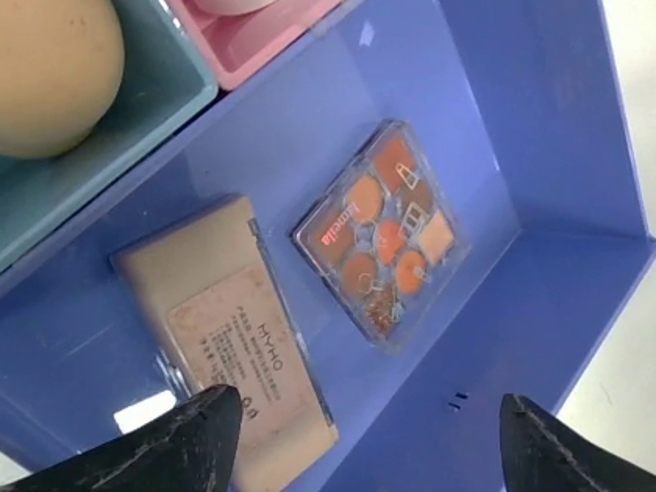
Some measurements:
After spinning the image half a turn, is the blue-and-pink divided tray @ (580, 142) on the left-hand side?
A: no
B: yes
B

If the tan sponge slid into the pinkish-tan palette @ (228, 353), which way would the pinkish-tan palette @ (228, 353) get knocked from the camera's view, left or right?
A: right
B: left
A

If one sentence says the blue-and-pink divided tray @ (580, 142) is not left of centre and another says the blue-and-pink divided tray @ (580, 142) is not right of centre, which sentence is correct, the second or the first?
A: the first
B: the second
A

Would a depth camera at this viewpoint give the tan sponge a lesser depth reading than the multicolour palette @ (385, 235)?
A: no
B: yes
B

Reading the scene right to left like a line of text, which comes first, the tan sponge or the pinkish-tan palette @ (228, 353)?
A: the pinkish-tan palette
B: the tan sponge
A

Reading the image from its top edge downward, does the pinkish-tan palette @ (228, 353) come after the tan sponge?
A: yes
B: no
A

